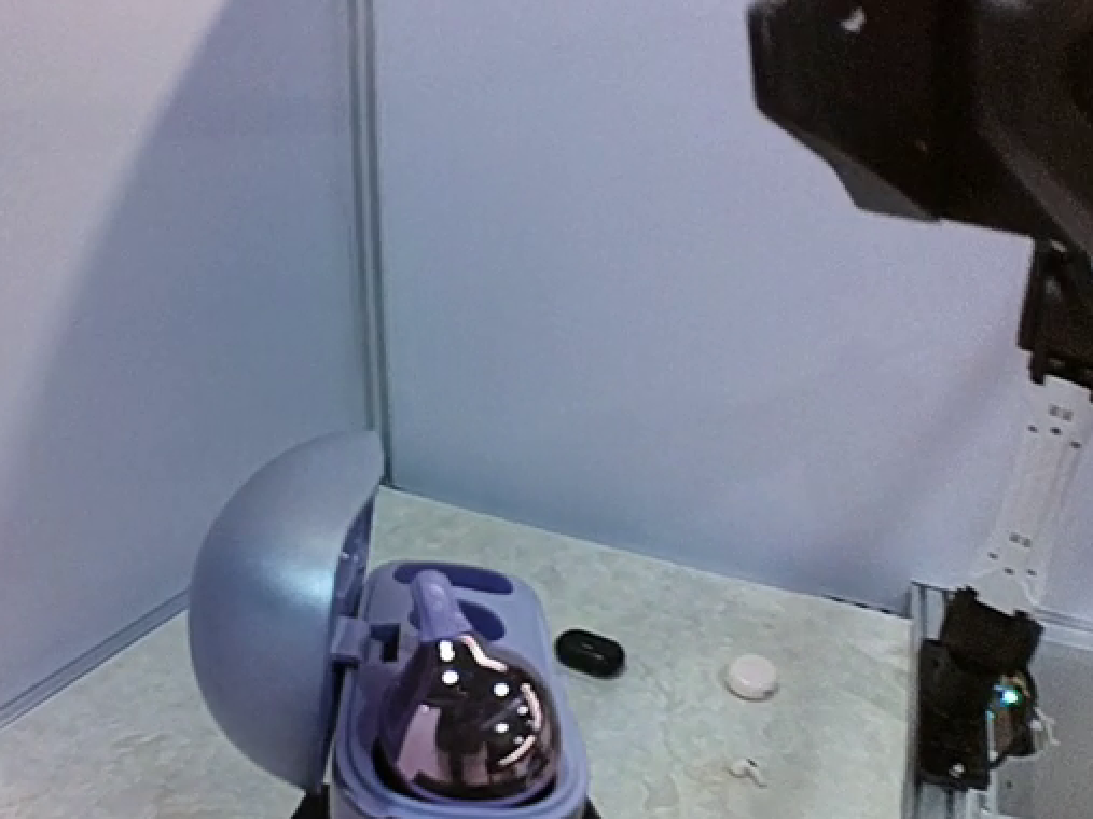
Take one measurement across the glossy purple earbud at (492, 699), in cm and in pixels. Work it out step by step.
Physical span ~ 1.7 cm
Endpoints: (398, 677), (555, 715)
Apparent span = sqrt((555 - 398)**2 + (715 - 677)**2) = 162 px
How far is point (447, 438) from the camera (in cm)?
100.5
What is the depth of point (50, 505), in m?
0.617
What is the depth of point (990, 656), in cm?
46.1
